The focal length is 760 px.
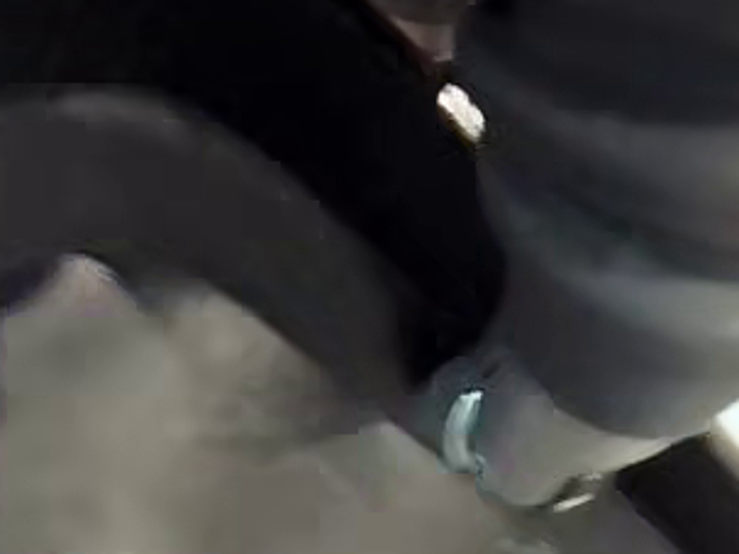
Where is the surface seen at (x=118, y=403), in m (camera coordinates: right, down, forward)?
(-0.045, 0.023, 0.133)

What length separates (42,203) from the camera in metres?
0.129

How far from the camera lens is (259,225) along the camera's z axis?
0.146 meters

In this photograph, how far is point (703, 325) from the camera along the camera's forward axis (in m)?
0.069

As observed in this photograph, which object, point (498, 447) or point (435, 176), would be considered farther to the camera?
point (435, 176)

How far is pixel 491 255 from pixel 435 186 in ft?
0.054

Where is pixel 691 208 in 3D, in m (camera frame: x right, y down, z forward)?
(0.025, -0.005, 0.063)

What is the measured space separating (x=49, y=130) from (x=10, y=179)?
1.0 cm

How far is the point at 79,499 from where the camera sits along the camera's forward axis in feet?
0.419

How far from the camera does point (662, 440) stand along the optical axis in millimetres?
89

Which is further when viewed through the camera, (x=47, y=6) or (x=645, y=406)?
(x=47, y=6)

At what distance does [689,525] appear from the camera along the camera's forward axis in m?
0.169

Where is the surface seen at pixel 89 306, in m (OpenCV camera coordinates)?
(-0.049, 0.005, 0.133)

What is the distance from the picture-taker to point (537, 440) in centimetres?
9.8

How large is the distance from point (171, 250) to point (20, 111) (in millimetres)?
32

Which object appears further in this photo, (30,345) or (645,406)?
(30,345)

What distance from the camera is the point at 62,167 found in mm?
130

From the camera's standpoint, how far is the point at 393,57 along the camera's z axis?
133 millimetres

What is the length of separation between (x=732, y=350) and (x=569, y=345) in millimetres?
15
